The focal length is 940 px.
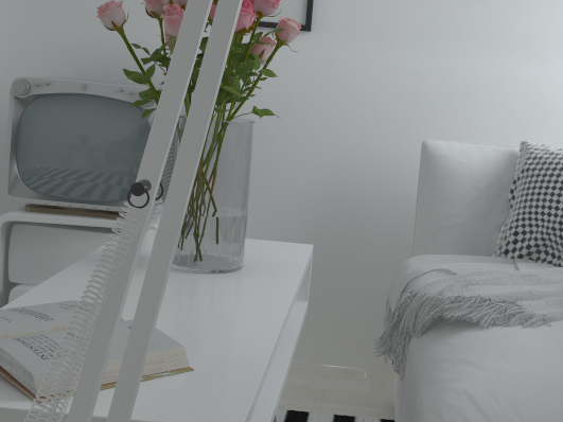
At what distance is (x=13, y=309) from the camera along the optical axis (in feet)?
4.81

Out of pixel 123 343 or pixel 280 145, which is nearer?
pixel 123 343

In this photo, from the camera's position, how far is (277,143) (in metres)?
2.97

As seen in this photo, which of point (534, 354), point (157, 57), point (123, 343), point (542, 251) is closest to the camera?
point (123, 343)

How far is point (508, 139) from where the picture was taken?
114 inches

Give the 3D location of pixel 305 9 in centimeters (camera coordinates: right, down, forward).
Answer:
(7, -63, 289)

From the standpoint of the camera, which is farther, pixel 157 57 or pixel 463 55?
pixel 463 55

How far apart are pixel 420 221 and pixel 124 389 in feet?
7.60

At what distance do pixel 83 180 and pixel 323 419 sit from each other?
0.93 metres

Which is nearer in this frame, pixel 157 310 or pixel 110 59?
pixel 157 310

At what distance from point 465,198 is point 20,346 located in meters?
1.62

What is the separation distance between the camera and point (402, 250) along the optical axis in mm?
2979

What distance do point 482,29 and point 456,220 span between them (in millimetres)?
644

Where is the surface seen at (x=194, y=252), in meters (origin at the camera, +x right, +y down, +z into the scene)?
(-0.17, 0.08, 1.91)

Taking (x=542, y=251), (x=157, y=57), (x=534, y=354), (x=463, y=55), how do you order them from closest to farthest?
(x=534, y=354) < (x=157, y=57) < (x=542, y=251) < (x=463, y=55)

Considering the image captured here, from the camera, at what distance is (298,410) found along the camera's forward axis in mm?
2650

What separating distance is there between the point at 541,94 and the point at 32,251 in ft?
5.19

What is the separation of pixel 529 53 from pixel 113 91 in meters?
1.26

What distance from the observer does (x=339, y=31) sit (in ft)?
9.52

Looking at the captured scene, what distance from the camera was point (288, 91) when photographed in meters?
2.95

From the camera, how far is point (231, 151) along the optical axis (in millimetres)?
1887

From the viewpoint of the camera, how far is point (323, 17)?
9.51 feet

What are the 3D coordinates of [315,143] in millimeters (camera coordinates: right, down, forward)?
(107, -212, 2959)
